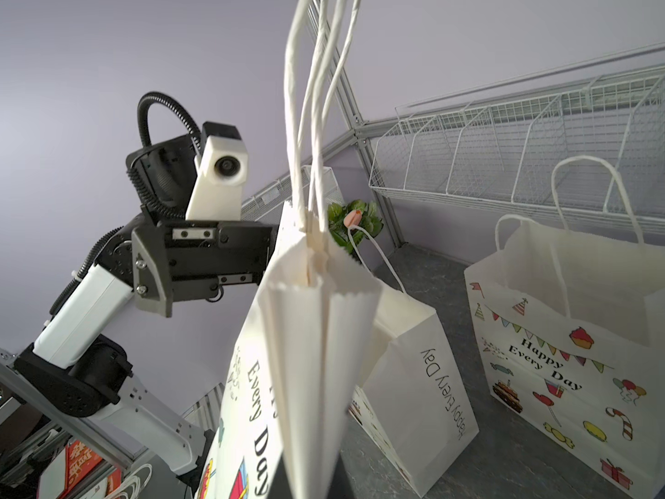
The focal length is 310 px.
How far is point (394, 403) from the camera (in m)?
0.41
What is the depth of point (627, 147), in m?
0.42
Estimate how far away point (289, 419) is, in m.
0.07
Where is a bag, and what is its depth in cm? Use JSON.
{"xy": [627, 399], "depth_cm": 30.5}
